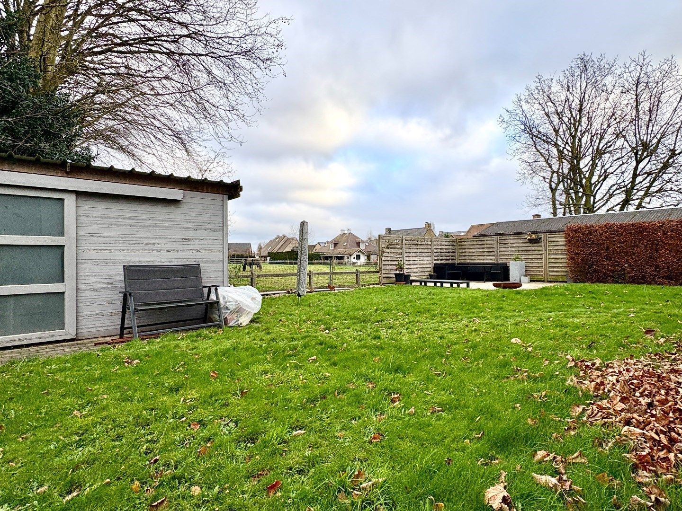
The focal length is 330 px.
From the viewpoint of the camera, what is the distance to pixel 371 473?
2031 millimetres

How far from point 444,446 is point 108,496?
2106mm

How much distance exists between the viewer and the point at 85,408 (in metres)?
2.89

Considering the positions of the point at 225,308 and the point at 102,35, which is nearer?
the point at 225,308

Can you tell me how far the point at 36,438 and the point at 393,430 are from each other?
8.78 feet

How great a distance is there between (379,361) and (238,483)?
2.22 meters

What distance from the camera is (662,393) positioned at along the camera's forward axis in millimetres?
2809

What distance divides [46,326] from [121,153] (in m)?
5.84

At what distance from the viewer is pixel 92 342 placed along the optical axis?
16.4ft

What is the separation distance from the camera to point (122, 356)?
4.19 m

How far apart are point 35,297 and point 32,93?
182 inches

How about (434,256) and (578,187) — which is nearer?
(434,256)

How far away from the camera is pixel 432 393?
10.1 ft

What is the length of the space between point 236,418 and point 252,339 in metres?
2.23

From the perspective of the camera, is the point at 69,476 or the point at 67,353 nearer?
the point at 69,476

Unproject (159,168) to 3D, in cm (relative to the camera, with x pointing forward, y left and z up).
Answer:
(912, 507, 242)

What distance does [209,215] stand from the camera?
6.46 metres

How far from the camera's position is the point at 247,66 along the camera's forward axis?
8180 mm

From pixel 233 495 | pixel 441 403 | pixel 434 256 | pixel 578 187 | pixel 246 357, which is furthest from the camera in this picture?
pixel 578 187

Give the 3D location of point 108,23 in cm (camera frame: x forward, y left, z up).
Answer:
(780, 555, 553)

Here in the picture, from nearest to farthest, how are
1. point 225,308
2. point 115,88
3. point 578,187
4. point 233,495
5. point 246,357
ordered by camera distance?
point 233,495, point 246,357, point 225,308, point 115,88, point 578,187

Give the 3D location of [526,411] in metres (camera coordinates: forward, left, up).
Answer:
(2.71, -1.54, -1.30)

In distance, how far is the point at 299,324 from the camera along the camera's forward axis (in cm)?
573
